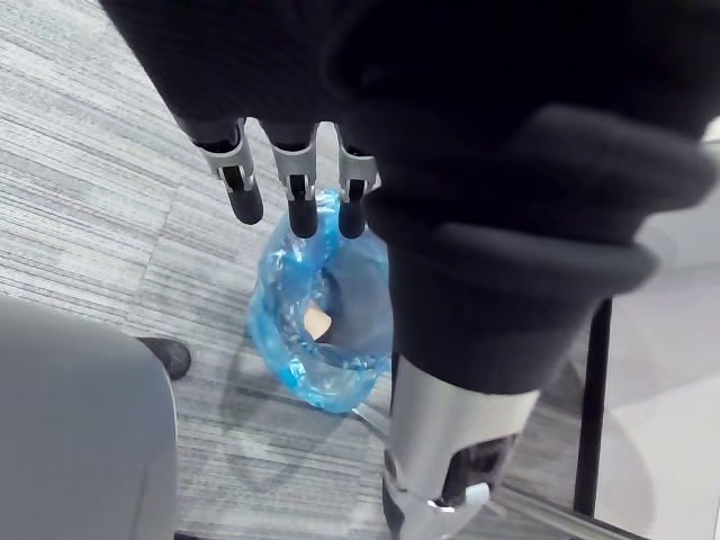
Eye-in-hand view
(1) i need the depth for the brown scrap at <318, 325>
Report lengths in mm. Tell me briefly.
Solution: The brown scrap at <318, 325> is at a depth of 565 millimeters.
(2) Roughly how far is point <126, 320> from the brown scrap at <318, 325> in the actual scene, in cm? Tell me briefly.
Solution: The actual distance between point <126, 320> and the brown scrap at <318, 325> is close to 28.5 centimeters.
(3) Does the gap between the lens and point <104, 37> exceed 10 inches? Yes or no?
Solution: Yes
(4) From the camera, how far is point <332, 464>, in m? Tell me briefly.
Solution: Point <332, 464> is at a depth of 0.624 meters.
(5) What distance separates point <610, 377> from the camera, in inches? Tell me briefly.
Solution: Point <610, 377> sits 37.3 inches from the camera.
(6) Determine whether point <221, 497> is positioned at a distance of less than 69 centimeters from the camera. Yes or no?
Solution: Yes
